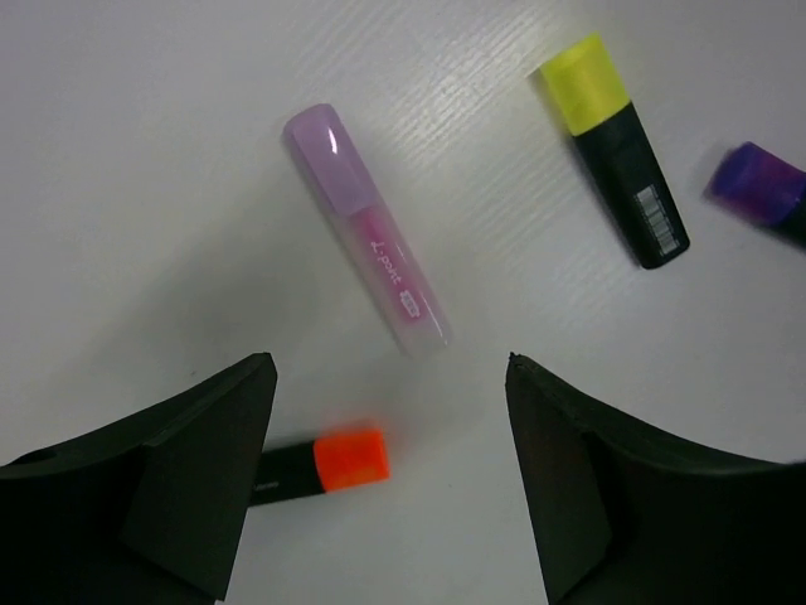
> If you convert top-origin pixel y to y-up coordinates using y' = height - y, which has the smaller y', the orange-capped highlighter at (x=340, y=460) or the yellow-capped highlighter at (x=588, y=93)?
The orange-capped highlighter
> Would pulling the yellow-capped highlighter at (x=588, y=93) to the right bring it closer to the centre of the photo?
No
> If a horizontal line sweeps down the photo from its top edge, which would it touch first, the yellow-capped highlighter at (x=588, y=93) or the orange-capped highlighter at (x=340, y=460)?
The yellow-capped highlighter
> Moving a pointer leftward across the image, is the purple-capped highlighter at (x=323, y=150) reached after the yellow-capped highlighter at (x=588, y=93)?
Yes
